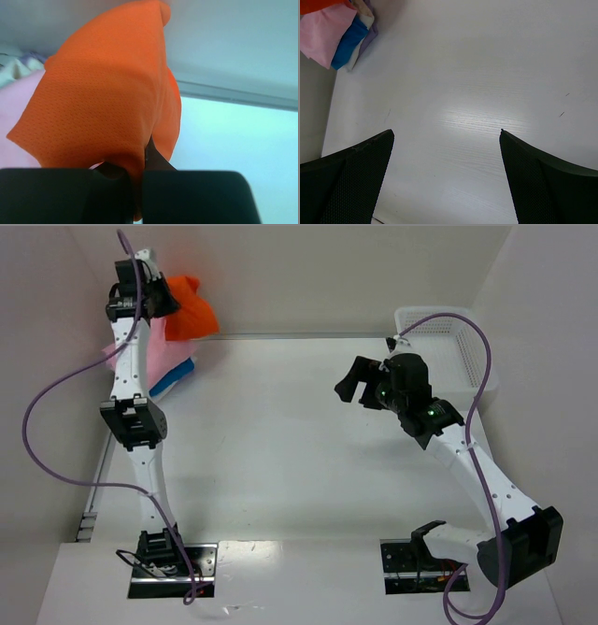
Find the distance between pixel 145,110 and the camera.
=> 9.7 cm
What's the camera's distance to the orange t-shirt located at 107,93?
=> 8.7 cm
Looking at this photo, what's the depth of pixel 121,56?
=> 9.7 cm
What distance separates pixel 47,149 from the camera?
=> 7.1 cm
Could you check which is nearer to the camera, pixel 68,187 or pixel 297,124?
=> pixel 68,187
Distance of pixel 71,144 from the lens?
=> 7.5 cm
